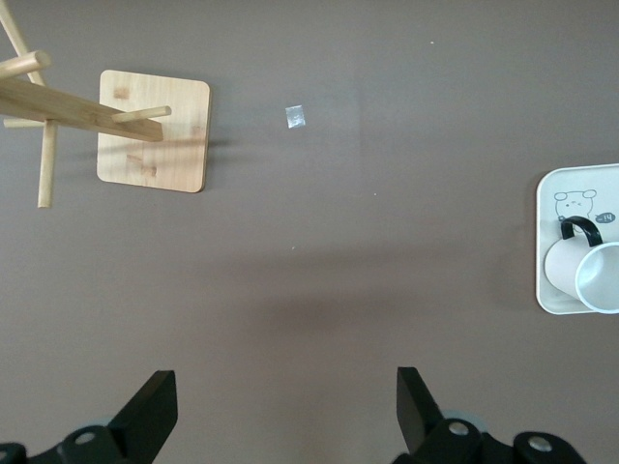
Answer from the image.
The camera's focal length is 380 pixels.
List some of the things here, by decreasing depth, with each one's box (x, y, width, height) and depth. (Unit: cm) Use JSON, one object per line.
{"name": "white mug", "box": [545, 217, 74, 96], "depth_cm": 55.6}
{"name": "clear plastic piece", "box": [285, 105, 21, 24], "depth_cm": 54.1}
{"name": "white tray", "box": [536, 164, 83, 150], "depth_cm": 54.0}
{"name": "wooden mug rack", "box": [0, 0, 211, 208], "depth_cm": 51.5}

